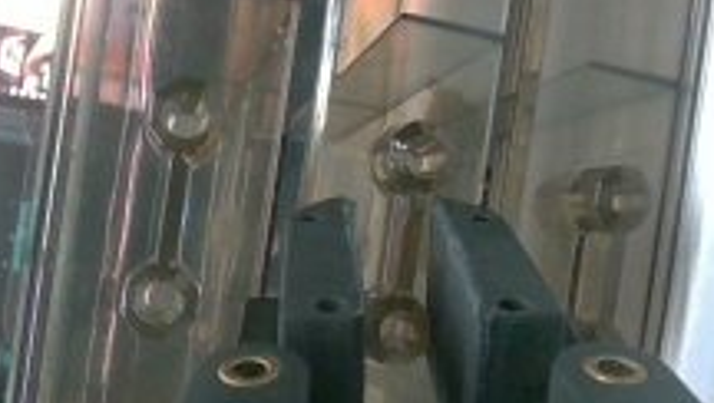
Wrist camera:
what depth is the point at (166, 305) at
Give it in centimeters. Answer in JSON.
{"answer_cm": 9.8}
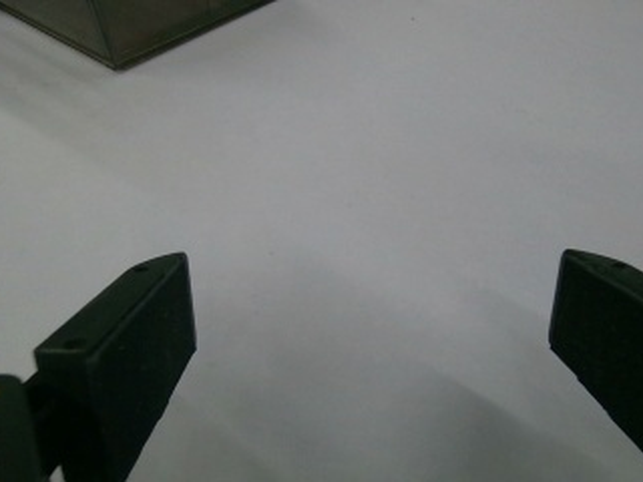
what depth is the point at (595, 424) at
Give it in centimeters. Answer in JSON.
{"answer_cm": 11.1}
